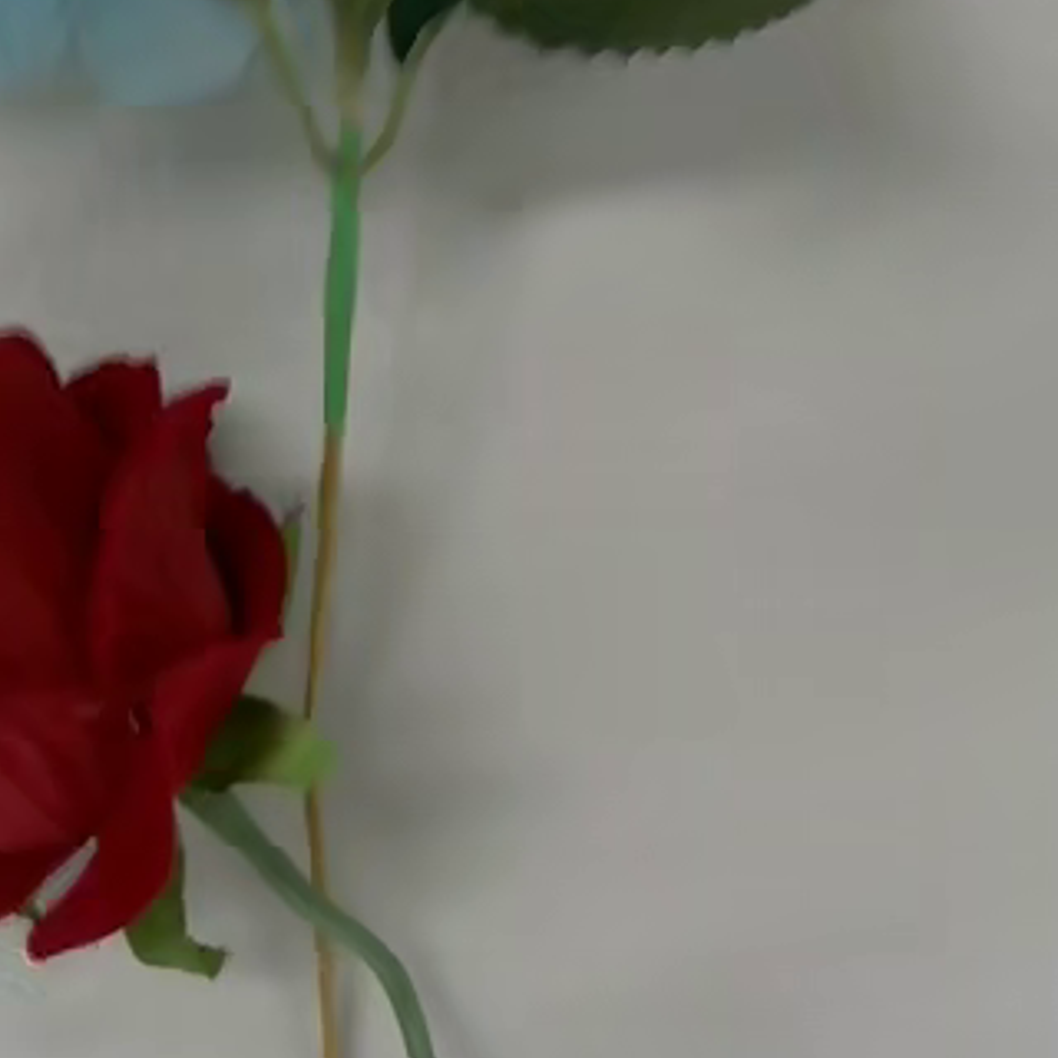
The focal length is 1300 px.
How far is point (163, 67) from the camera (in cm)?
21.7
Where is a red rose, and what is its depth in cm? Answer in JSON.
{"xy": [57, 679], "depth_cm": 16.5}
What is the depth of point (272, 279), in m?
0.228
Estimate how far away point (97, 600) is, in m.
0.165
